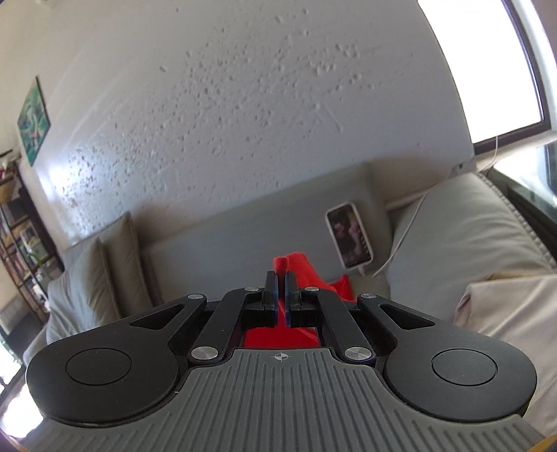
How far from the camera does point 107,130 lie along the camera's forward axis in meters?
0.857

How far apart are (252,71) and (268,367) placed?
30.58 inches

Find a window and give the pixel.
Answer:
(487, 62)

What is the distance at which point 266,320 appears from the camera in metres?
0.093

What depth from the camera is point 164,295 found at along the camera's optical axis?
92.2cm

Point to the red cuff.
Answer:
[290,266]

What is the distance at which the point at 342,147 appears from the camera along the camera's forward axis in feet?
2.324

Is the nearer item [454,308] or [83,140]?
[454,308]

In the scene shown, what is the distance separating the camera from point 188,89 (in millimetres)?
726

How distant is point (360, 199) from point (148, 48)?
876 mm

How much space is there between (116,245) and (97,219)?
1.191 ft

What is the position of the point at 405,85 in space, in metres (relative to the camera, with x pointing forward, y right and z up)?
(0.587, 0.328, 0.372)

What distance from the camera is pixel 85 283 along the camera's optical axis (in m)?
0.831

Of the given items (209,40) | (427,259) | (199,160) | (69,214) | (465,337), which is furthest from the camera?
(69,214)

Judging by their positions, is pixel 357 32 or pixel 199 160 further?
pixel 199 160

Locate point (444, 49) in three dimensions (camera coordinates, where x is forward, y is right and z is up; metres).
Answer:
(0.572, 0.502, 0.542)

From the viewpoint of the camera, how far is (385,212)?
0.633 m

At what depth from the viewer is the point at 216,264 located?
806 millimetres

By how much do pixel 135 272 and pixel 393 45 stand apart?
3.857ft
